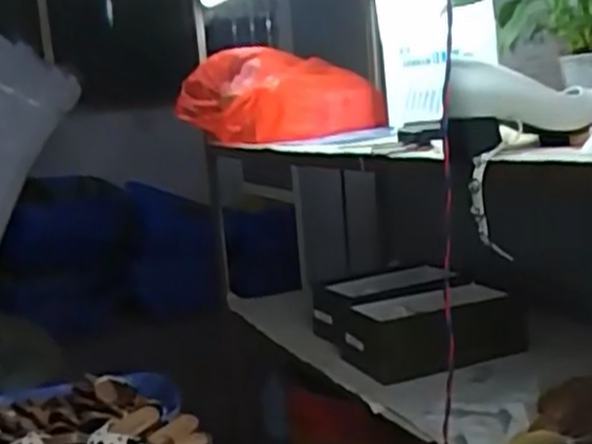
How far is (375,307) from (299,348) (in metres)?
0.196

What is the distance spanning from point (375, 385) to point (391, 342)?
0.085 m

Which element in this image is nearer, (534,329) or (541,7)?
(541,7)

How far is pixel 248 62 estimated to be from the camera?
1.749 metres

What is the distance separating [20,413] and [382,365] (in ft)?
4.223

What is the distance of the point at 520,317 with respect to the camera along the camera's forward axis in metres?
1.367

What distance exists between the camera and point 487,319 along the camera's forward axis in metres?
1.397

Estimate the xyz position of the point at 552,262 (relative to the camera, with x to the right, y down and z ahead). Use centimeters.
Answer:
(43.3, 6.8, 130.0)

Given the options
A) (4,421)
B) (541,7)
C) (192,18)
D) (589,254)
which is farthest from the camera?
(4,421)

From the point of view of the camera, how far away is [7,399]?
2286 mm

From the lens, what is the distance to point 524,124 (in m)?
0.947

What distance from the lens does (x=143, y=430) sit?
1877mm

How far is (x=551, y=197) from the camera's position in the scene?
0.886m

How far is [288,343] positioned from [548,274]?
20.61 inches

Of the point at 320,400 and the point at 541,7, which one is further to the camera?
the point at 320,400

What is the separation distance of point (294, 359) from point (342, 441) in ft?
0.713

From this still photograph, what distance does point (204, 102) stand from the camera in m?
1.744

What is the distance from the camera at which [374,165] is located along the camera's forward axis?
1.154 m

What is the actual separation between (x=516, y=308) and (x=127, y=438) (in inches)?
38.52

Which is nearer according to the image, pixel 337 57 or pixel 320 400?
pixel 320 400

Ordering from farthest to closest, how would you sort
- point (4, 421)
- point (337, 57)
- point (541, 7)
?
point (337, 57)
point (4, 421)
point (541, 7)

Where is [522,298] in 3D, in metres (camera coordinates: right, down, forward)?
(0.411, 0.140, 1.400)

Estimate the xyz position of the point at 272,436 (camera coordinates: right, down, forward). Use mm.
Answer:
(-54, 505, 1823)
